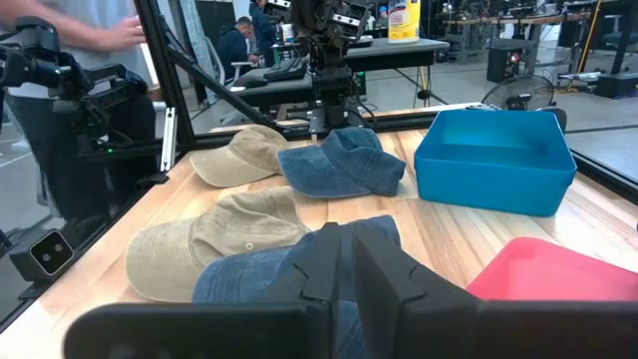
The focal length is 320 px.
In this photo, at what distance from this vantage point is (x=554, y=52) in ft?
15.331

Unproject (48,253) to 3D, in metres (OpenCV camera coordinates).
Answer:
(-0.325, 0.088, 0.387)

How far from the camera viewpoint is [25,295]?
14.29 inches

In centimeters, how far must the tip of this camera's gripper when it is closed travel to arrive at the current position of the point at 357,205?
36.5

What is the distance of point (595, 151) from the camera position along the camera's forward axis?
2469 millimetres

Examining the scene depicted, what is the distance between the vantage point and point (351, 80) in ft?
2.317

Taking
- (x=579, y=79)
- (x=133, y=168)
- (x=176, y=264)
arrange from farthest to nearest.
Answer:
(x=579, y=79), (x=133, y=168), (x=176, y=264)

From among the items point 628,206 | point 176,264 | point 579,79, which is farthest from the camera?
point 579,79

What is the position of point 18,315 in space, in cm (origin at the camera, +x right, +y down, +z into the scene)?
(-31.7, 14.3, 34.0)

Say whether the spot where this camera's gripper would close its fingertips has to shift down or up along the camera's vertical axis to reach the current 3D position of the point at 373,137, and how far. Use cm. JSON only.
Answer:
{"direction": "up", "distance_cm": 9.2}

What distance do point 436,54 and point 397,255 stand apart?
1.131 meters

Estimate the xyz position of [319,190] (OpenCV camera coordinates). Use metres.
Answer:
(0.005, 0.015, 0.485)

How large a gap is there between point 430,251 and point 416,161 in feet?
0.433

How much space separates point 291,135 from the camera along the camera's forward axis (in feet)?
2.494

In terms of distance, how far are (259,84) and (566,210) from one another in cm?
94.7

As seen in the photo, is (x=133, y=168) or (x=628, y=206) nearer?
(x=628, y=206)

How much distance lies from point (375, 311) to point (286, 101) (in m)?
1.069

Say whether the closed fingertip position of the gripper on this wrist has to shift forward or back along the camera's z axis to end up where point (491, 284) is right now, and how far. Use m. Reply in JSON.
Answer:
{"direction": "forward", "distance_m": 0.195}

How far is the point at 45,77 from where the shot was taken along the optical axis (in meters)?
0.525

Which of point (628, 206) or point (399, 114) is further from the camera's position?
point (399, 114)

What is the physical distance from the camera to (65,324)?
1.059ft

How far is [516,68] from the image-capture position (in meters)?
4.703

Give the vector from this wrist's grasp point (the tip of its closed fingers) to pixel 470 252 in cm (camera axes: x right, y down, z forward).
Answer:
(16.0, 6.1, 24.7)

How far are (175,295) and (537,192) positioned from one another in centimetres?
43.0

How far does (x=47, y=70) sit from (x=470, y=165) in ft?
2.178

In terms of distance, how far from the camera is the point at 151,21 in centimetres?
65.4

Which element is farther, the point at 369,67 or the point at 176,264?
the point at 369,67
